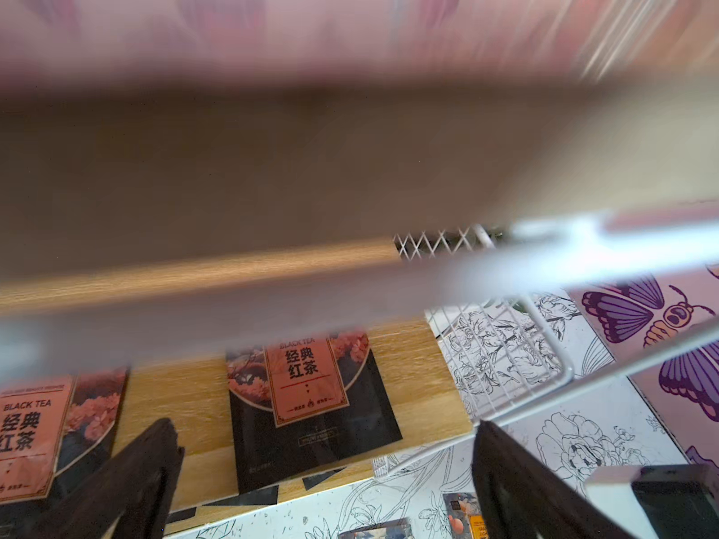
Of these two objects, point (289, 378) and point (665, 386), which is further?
point (665, 386)

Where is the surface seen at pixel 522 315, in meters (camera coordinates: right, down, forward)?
(0.252, 0.068, 0.509)

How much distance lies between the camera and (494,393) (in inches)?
17.06

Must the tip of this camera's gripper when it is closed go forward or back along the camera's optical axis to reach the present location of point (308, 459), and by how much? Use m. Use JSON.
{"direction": "forward", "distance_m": 0.043}

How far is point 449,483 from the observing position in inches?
14.50

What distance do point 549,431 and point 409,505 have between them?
0.682 ft

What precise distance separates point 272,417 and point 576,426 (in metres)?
0.45

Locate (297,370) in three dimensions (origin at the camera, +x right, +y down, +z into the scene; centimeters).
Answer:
(-3.4, 5.0, 15.8)

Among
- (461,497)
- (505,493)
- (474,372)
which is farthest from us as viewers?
(474,372)

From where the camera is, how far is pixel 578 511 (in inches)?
2.61

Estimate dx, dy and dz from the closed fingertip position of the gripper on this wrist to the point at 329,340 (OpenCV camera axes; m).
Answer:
(-0.007, -0.011, 0.075)

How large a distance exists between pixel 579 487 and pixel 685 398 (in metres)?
0.21

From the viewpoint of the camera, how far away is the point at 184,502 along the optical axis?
0.406 ft

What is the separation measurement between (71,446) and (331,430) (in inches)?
4.65

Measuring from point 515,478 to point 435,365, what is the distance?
9.3 cm

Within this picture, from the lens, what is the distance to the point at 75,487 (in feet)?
0.38

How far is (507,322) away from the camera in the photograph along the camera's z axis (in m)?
0.50

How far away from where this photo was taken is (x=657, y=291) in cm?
48.1

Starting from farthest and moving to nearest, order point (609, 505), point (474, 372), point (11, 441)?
point (474, 372)
point (609, 505)
point (11, 441)

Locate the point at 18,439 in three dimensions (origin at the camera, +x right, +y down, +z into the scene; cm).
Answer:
(-15.2, 7.1, 11.9)

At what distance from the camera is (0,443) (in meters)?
0.12

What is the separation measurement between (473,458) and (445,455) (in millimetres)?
326

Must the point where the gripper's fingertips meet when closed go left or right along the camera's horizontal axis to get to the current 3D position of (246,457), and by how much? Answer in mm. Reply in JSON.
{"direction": "left", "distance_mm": 41}

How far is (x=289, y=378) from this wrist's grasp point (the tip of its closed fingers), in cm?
6.6

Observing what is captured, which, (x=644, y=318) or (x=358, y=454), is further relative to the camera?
(x=644, y=318)

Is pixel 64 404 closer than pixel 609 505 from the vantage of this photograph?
Yes

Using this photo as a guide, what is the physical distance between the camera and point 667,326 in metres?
0.48
